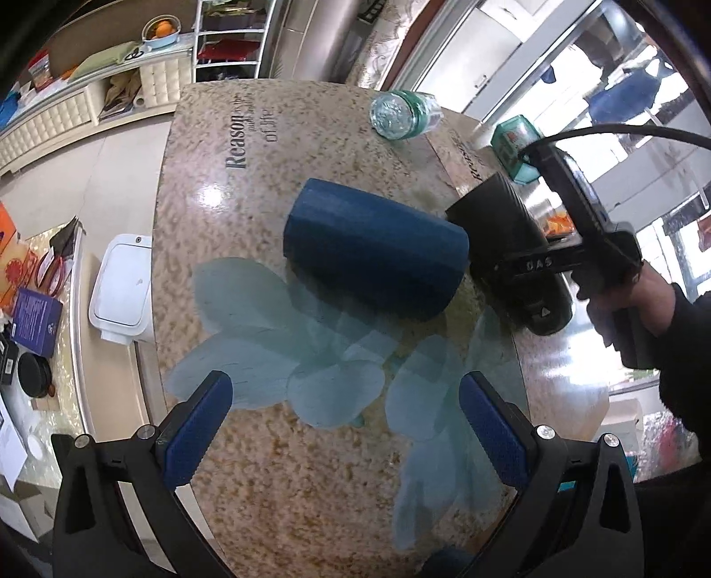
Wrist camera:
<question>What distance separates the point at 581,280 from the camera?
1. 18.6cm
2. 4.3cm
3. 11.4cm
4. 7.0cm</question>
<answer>1</answer>
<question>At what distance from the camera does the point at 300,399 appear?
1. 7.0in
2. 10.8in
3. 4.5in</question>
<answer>1</answer>
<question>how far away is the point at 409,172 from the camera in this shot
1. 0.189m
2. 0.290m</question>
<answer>2</answer>
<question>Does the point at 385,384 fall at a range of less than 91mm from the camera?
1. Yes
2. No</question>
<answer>2</answer>
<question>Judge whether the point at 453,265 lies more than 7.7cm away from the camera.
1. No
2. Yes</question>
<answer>2</answer>
